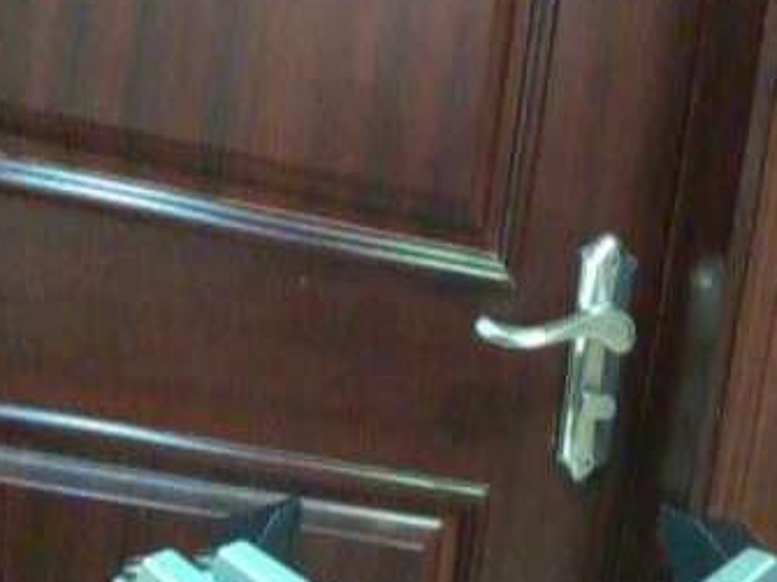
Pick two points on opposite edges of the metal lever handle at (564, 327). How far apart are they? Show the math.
Real size ≈ 10.8 cm
Edge pixels: (476, 324), (634, 331)
Size in pixels = √((634 - 476)² + (331 - 324)²) = 158 px
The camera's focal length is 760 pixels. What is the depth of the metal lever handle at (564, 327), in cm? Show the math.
Depth = focal length × real size / size in pixels = 760 × 10.8 / 158 = 51.9 cm
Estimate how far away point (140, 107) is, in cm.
51.2
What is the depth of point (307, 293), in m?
0.533
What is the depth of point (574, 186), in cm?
54.3
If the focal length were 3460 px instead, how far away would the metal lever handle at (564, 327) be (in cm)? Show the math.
Depth = focal length × real size / size in pixels = 3460 × 10.8 / 158 = 236.5 cm
